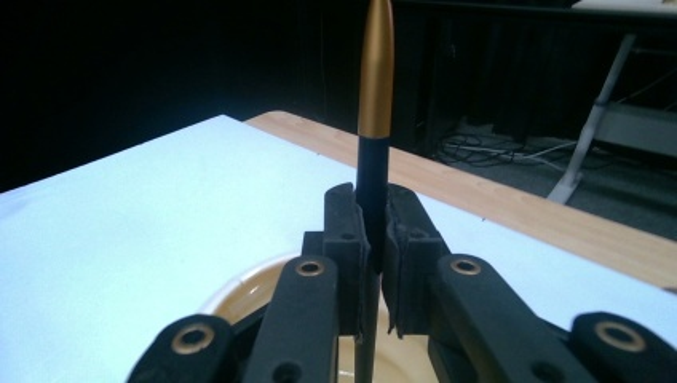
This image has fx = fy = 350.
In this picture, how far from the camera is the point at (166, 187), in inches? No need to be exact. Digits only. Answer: 14
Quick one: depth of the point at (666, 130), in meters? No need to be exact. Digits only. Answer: 1.26
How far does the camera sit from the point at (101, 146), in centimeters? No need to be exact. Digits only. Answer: 87
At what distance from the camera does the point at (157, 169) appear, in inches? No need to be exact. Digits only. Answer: 15
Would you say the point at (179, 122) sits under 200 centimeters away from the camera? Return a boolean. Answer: True
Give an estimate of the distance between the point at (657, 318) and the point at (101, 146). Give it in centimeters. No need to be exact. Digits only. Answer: 105
